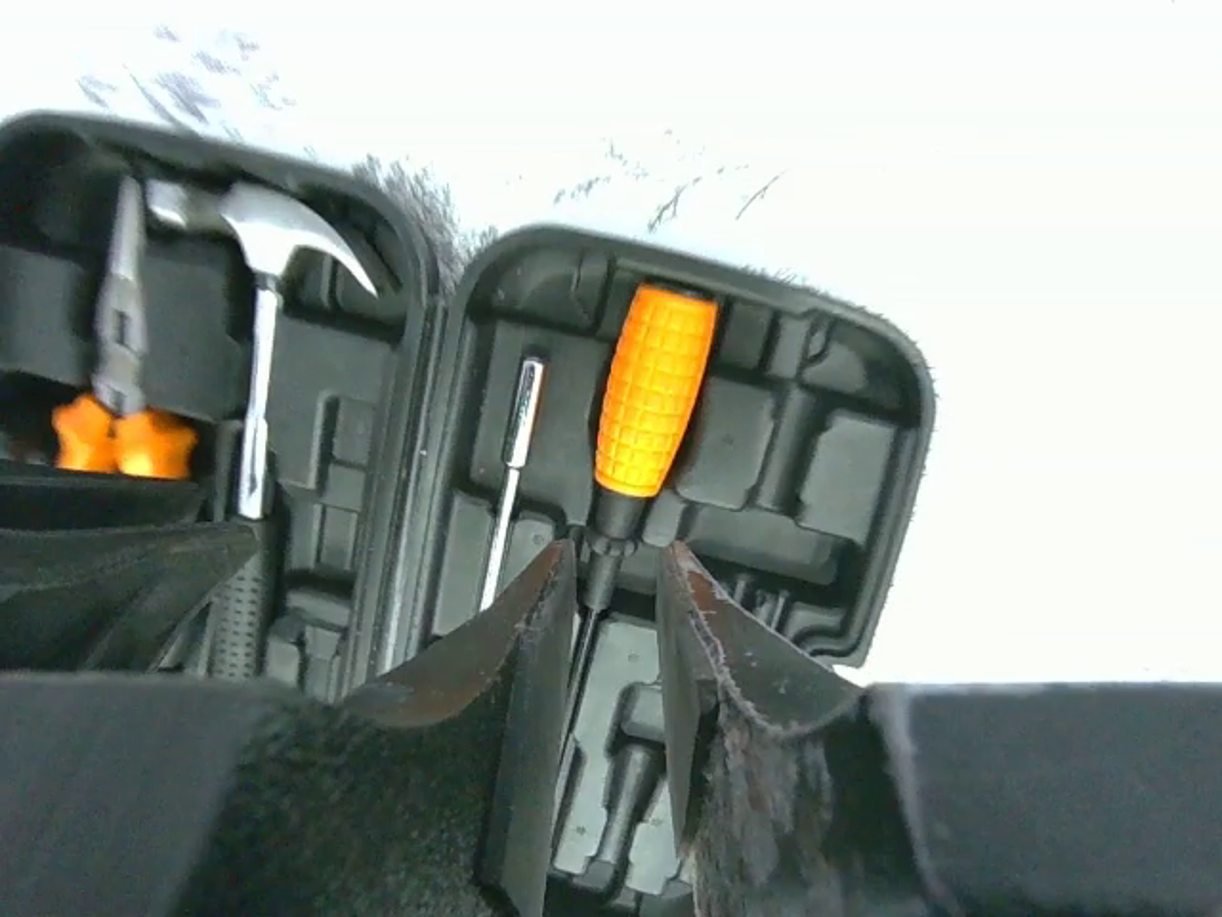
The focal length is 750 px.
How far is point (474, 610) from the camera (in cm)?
24.6
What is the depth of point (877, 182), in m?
0.22
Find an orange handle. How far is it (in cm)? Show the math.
Position in the image: (663, 344)
Edges: (622, 494), (678, 293)
Apparent span = √((678 - 622)² + (494 - 293)²) = 209 px
Physical span ≈ 6.0 cm
Distance from the camera = focal length · physical span / apparent span = 750 · 6.0 / 209 = 21.5 cm
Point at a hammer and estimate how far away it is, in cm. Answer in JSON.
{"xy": [270, 224], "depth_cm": 21.7}
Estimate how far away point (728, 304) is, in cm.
21.4
